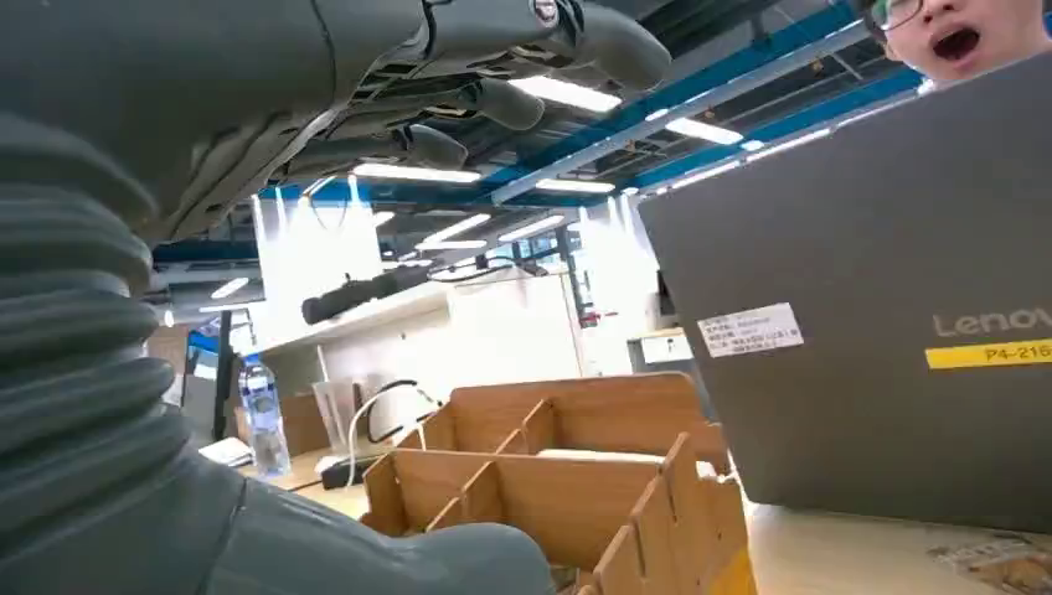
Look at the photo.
Query: Determine the physical width of the white card @ x=761, y=329.
Result: It measures about 27 millimeters.
Query: How far into the scene is the white card @ x=761, y=329, counting from the camera?
Result: Looks like 341 millimeters.
Query: Please, the length of the white card @ x=761, y=329?
Result: It comes to about 60 millimeters.
